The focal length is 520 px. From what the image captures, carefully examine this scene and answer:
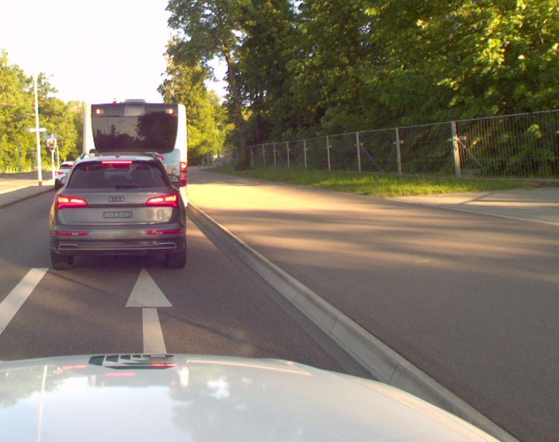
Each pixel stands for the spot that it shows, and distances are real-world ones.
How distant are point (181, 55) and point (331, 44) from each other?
1631 cm

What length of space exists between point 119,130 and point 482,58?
40.4 ft

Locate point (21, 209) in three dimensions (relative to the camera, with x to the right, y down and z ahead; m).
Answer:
(-8.10, -0.23, 15.06)

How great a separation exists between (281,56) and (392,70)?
17898mm

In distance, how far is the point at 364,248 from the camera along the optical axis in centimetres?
796

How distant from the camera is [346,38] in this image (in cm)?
2926

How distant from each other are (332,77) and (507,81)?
9.98 metres

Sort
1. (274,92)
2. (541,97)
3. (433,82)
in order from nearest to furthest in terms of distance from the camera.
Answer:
(541,97) → (433,82) → (274,92)

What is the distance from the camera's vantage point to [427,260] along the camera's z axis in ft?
23.5

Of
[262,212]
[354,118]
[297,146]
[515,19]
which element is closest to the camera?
[262,212]

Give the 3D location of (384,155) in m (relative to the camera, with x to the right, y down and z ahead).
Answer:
(4.33, -3.00, 25.70)

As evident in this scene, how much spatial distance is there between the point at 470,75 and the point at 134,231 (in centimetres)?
1617

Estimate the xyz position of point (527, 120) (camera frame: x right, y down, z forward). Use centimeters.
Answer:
(731, -325, 1899)

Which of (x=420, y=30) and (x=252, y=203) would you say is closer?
(x=252, y=203)

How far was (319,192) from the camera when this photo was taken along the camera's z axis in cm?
1841

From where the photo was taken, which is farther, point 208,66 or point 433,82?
point 208,66

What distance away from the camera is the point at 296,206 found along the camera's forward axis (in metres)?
13.8

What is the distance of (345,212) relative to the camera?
12.2 metres

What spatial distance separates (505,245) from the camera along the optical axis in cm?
808

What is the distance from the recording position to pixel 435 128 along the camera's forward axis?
20.1m

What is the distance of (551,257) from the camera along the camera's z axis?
7.29 metres

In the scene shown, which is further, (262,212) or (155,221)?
(262,212)

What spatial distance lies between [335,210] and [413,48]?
11.9m
